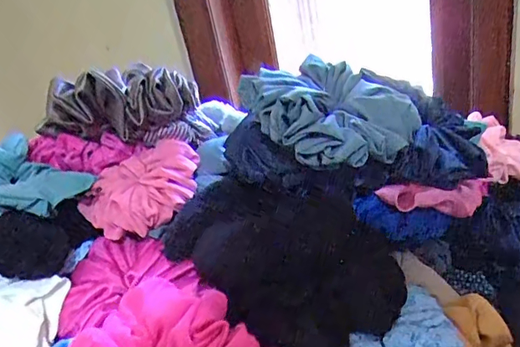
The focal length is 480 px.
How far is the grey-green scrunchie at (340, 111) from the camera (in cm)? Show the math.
Edges: (240, 76), (396, 157)
Physical size ≈ 13.4 cm
Size in pixels = √((396 − 240)² + (157 − 76)²) = 176 px
Depth = focal length × physical size ÷ size in pixels = 480 × 13.4 ÷ 176 = 36.5 cm
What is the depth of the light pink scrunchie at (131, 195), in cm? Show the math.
Edges: (91, 223), (198, 154)
Physical size ≈ 10.7 cm
Size in pixels = √((198 − 91)² + (223 − 154)²) = 127 px
Depth = focal length × physical size ÷ size in pixels = 480 × 10.7 ÷ 127 = 40.4 cm
